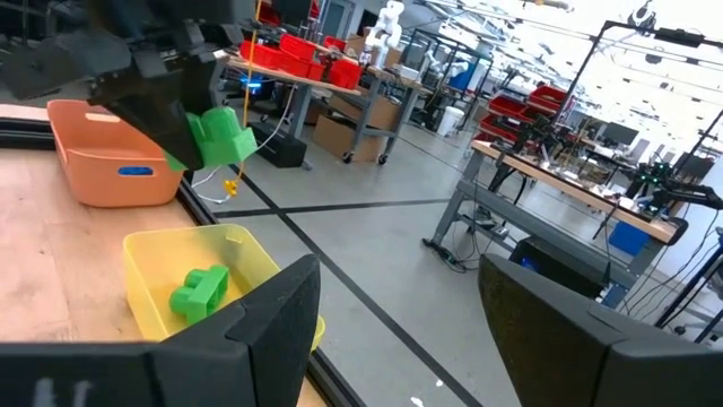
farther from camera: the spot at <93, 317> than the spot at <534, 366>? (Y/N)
Y
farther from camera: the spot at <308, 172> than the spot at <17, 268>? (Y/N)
Y
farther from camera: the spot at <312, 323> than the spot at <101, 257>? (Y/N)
N
